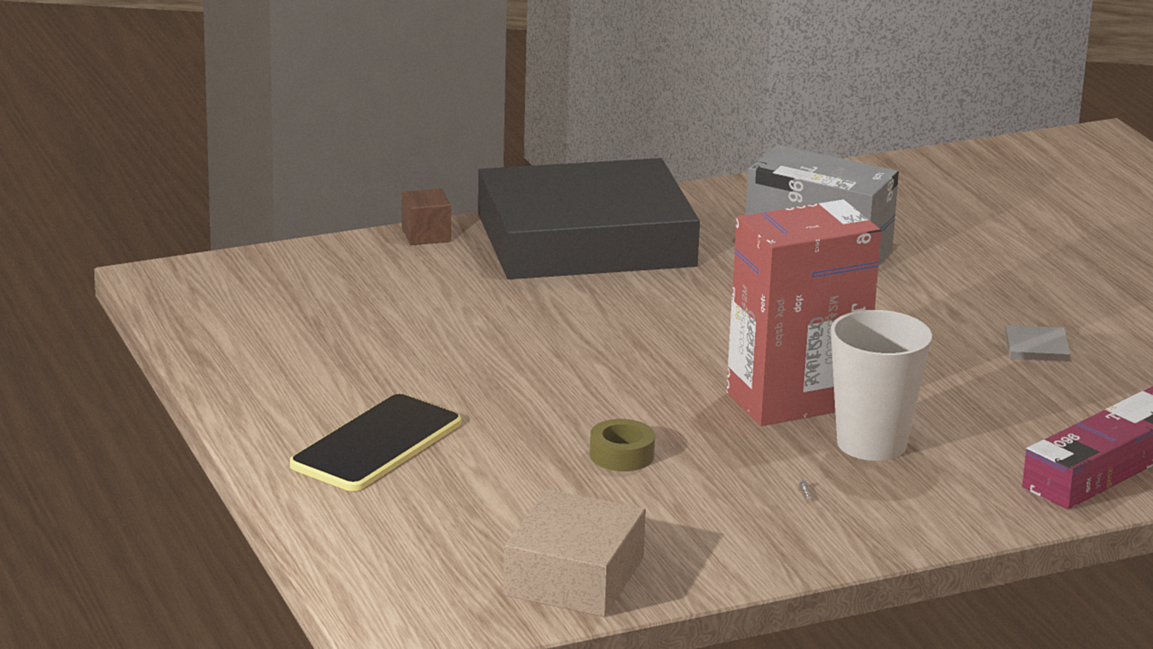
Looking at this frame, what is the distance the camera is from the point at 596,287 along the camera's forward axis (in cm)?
256.2

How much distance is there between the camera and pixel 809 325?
2.317m

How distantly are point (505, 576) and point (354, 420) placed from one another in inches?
10.75

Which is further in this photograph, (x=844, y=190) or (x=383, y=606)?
(x=844, y=190)

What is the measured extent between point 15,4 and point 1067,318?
327.6 centimetres

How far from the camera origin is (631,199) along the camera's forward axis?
2.618 m

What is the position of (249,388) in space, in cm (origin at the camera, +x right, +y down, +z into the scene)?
(-26.4, 5.2, 237.4)

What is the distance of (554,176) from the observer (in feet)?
8.728

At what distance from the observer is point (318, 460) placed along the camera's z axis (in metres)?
2.255

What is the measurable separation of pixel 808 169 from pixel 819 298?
317 mm

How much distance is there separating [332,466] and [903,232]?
68.1 cm

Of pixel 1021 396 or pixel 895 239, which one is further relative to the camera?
pixel 895 239

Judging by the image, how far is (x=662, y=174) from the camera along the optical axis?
8.763ft

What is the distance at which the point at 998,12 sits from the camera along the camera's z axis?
4035 mm

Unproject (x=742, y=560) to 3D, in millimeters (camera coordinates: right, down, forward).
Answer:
(122, 173, 2156)

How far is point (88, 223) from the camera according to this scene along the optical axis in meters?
4.558

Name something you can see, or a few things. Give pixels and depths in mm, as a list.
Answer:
- cup (876, 380): 2255 mm
- box (795, 305): 2303 mm
